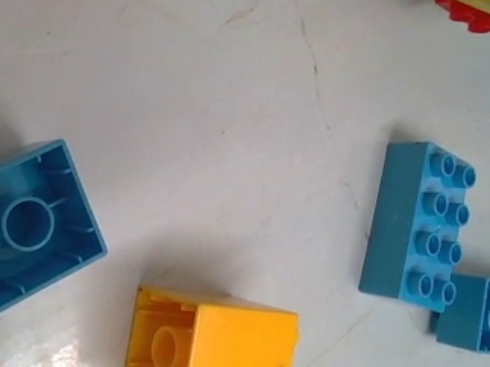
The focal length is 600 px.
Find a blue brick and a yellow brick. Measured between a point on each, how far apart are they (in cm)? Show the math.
Blue brick: pixel (422, 213), depth ≈ 23.3 cm
Yellow brick: pixel (210, 357), depth ≈ 16.1 cm
Difference in the image plane ≈ 9.6 cm
Depth difference = 23.3 - 16.1 = 7.2 cm
Straight-line distance = √(difference in the image plane² + depth difference²) = √(9.6² + 7.2²) = 12.0 cm
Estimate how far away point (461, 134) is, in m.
0.28
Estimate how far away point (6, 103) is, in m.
0.16
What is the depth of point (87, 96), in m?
0.17
